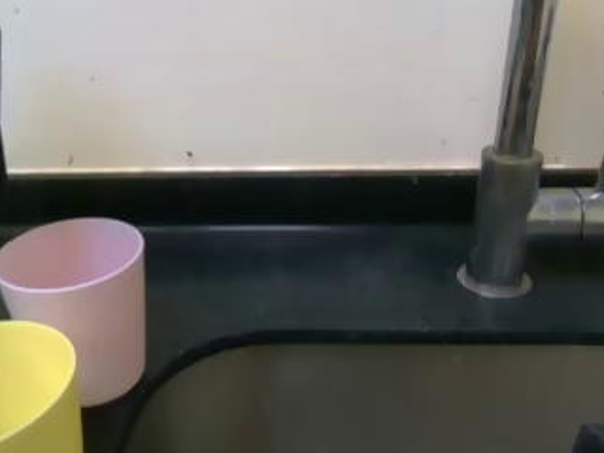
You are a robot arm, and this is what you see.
To make the faucet at (520, 210) bump the yellow cup at (2, 363) by a sideways shove, should the shove go rightward or leftward, as the camera sees it?
A: leftward
B: rightward

A

Would a person facing the camera need to reach to their left to get the yellow cup at (2, 363)?
A: no
B: yes

A

If objects were handed over in order from the top of the image to the bottom, which of the yellow cup at (2, 363) or the faucet at (520, 210) would be handed over last?
A: the yellow cup
B: the faucet

A

Suppose both were swapped for identical balls at the same spots. Which ball would appear larger, the yellow cup at (2, 363) or the faucet at (520, 210)?
A: the faucet
B: the yellow cup

B

Should the camera swing left or right to carry the faucet at (520, 210) away from the centre of the view?
A: right
B: left

B

